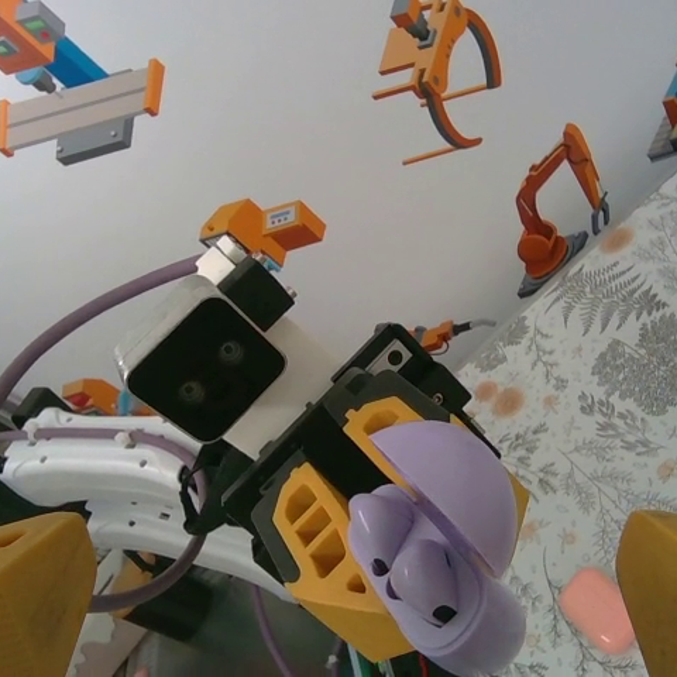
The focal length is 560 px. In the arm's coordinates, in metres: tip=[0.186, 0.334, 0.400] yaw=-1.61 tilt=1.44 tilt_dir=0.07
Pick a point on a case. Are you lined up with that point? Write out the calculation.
Case: at (464, 621)
Where the gripper would land, going straight down: (460, 608)
Offset right in the image ≈ 0.000 m
Offset up in the image ≈ -0.002 m
Image right, in the arm's axes = (cos(yaw), sin(yaw)) = (cos(-1.61), sin(-1.61)) = (-0.039, -0.999)
Image up, in the arm's axes = (-sin(yaw), cos(yaw)) = (0.999, -0.039)
Move = offset right * image right + offset up * image up = 0.000 * (-0.039, -0.999) + (-0.002) * (0.999, -0.039) = (-0.002, 0.000) m
Goal = tip + move = (0.186, 0.334) + (-0.002, 0.000) = (0.184, 0.334) m
Distance to move = sqrt((-0.002)^2 + 0.000^2) = 0.002 m
Lined up (within 0.02 m)? 0.002 < 0.02, so yes
